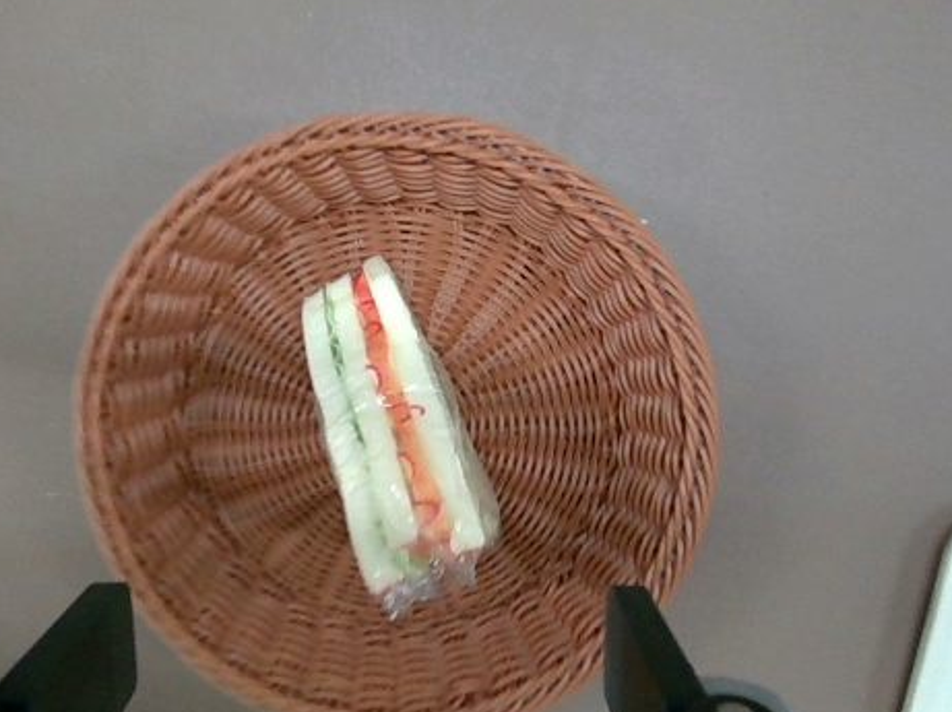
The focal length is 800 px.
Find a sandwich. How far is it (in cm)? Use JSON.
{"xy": [395, 434], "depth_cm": 31.6}
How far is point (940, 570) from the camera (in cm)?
41.8
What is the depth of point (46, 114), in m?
0.402
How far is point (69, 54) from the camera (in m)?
0.398
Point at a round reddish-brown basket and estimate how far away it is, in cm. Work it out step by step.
Location: (180, 372)
Edge pixels: (187, 650), (606, 194)
Apparent size = sqrt((606 - 187)^2 + (650 - 194)^2) = 619 px
Real size: about 28.5 cm
Distance from the camera = focal length * real size / apparent size = 800 * 28.5 / 619 = 36.8 cm
